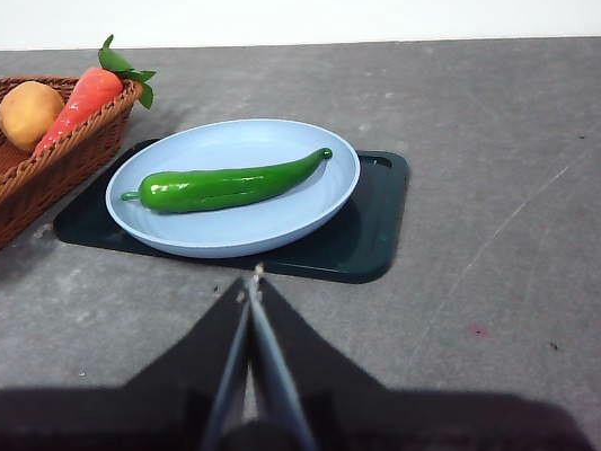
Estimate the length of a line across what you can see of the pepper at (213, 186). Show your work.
Real span: about 15.1 cm
Edge pixels: (124, 199), (312, 172)
Span in pixels = sqrt((312 - 124)^2 + (199 - 172)^2) = 190 px
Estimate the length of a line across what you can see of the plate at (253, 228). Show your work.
Real span: about 18.9 cm
Edge pixels: (106, 201), (359, 176)
Span in pixels = sqrt((359 - 106)^2 + (201 - 176)^2) = 254 px
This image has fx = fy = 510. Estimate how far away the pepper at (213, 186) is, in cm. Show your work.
Distance = focal length * real span / span in pixels = 510 * 15.1 / 190 = 40.5 cm
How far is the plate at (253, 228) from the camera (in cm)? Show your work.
Distance = focal length * real span / span in pixels = 510 * 18.9 / 254 = 37.9 cm
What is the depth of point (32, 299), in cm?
34.4
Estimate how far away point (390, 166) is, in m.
0.428
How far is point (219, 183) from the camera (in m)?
0.385
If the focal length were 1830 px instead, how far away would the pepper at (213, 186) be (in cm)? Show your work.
Distance = focal length * real span / span in pixels = 1830 * 15.1 / 190 = 145.4 cm
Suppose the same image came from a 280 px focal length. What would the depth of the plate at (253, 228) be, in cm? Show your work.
Distance = focal length * real span / span in pixels = 280 * 18.9 / 254 = 20.8 cm
